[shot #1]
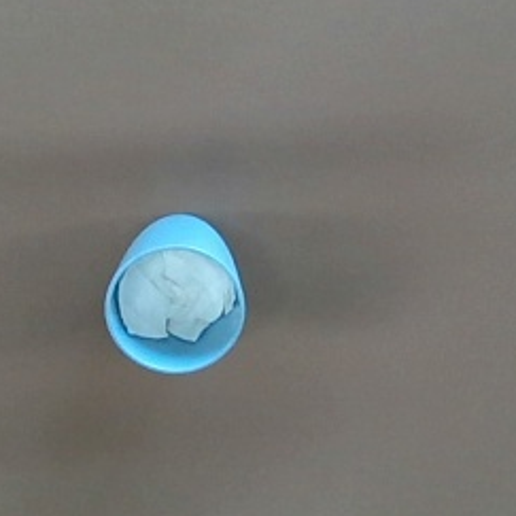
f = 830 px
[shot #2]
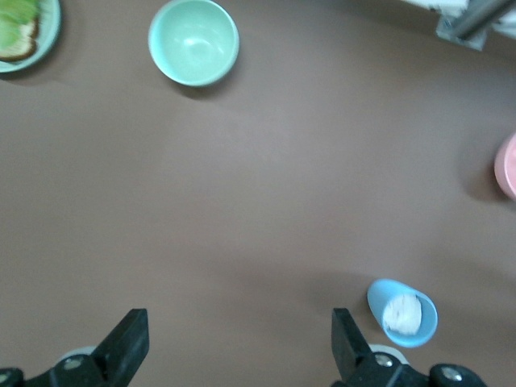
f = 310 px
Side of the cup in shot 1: left.
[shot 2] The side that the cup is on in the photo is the right.
